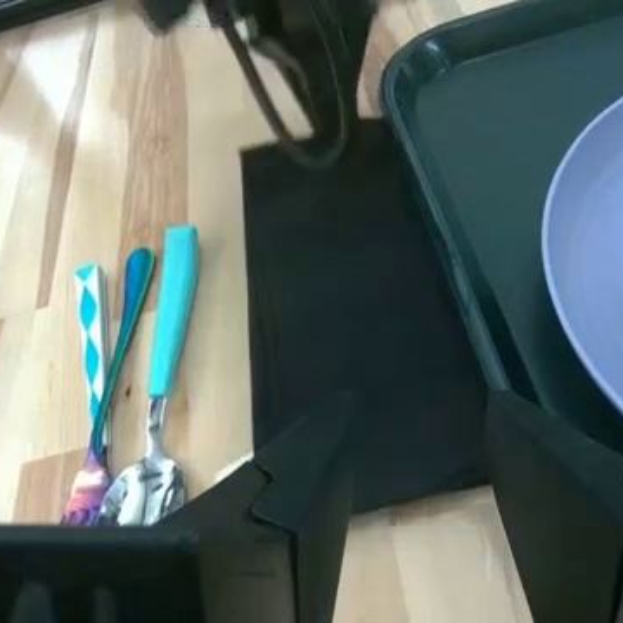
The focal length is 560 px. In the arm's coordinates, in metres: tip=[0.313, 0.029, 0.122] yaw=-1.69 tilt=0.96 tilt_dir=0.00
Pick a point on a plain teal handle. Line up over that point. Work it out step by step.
Plain teal handle: pixel (182, 239)
Spot straight below the gripper: (455, 556)
Gap right in the picture ≈ -0.143 m
Gap up in the picture ≈ 0.178 m
Picture right, in the arm's axes = (cos(yaw), sin(yaw)) = (cos(-1.69), sin(-1.69)) = (-0.119, -0.993)
Picture up, in the arm's axes = (-sin(yaw), cos(yaw)) = (0.993, -0.119)
Move = gap right · picture right + gap up · picture up = -0.143 · (-0.119, -0.993) + 0.178 · (0.993, -0.119) = (0.194, 0.121) m
Target = tip + move = (0.313, 0.029) + (0.194, 0.121) = (0.507, 0.150) m
Distance to move = √(0.194² + 0.121²) = 0.229 m
Lined up to begin with (within 0.02 m)? 0.229 ≥ 0.02, so no
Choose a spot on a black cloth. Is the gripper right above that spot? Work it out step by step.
Black cloth: pixel (355, 321)
Spot straight below the gripper: (455, 556)
Gap right in the picture ≈ -0.041 m
Gap up in the picture ≈ 0.115 m
Picture right, in the arm's axes = (cos(yaw), sin(yaw)) = (cos(-1.69), sin(-1.69)) = (-0.119, -0.993)
Picture up, in the arm's axes = (-sin(yaw), cos(yaw)) = (0.993, -0.119)
Move = gap right · picture right + gap up · picture up = -0.041 · (-0.119, -0.993) + 0.115 · (0.993, -0.119) = (0.119, 0.027) m
Target = tip + move = (0.313, 0.029) + (0.119, 0.027) = (0.432, 0.056) m
Distance to move = √(0.119² + 0.027²) = 0.122 m
Lined up (within 0.02 m)? 0.122 ≥ 0.02, so no
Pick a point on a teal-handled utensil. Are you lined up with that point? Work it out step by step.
Teal-handled utensil: pixel (144, 499)
Spot straight below the gripper: (455, 556)
Gap right in the picture ≈ -0.137 m
Gap up in the picture ≈ 0.028 m
Picture right, in the arm's axes = (cos(yaw), sin(yaw)) = (cos(-1.69), sin(-1.69)) = (-0.119, -0.993)
Picture up, in the arm's axes = (-sin(yaw), cos(yaw)) = (0.993, -0.119)
Move = gap right · picture right + gap up · picture up = -0.137 · (-0.119, -0.993) + 0.028 · (0.993, -0.119) = (0.044, 0.133) m
Target = tip + move = (0.313, 0.029) + (0.044, 0.133) = (0.357, 0.162) m
Distance to move = √(0.044² + 0.133²) = 0.140 m
Lined up (within 0.02 m)? 0.140 ≥ 0.02, so no
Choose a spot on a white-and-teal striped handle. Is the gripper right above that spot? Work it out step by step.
White-and-teal striped handle: pixel (90, 274)
Spot straight below the gripper: (455, 556)
Gap right in the picture ≈ -0.202 m
Gap up in the picture ≈ 0.163 m
Picture right, in the arm's axes = (cos(yaw), sin(yaw)) = (cos(-1.69), sin(-1.69)) = (-0.119, -0.993)
Picture up, in the arm's axes = (-sin(yaw), cos(yaw)) = (0.993, -0.119)
Move = gap right · picture right + gap up · picture up = -0.202 · (-0.119, -0.993) + 0.163 · (0.993, -0.119) = (0.186, 0.181) m
Target = tip + move = (0.313, 0.029) + (0.186, 0.181) = (0.499, 0.210) m
Distance to move = √(0.186² + 0.181²) = 0.260 m
Lined up (within 0.02 m)? 0.260 ≥ 0.02, so no
